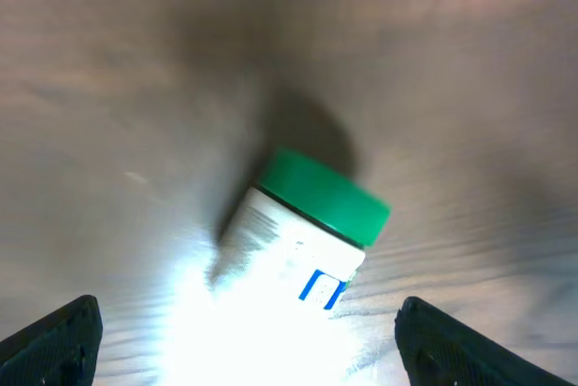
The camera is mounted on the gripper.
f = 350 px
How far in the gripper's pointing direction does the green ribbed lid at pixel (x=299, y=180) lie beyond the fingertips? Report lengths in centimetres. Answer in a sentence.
The forward offset of the green ribbed lid at pixel (x=299, y=180) from the gripper's fingertips along the approach axis is 8.4 centimetres.
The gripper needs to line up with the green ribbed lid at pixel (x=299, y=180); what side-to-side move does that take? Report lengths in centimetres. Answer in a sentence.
The left/right gap between the gripper fingers and the green ribbed lid at pixel (x=299, y=180) measures 2.7 centimetres right.
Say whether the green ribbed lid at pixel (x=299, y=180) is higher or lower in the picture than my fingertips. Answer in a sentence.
The green ribbed lid at pixel (x=299, y=180) is higher in the picture.
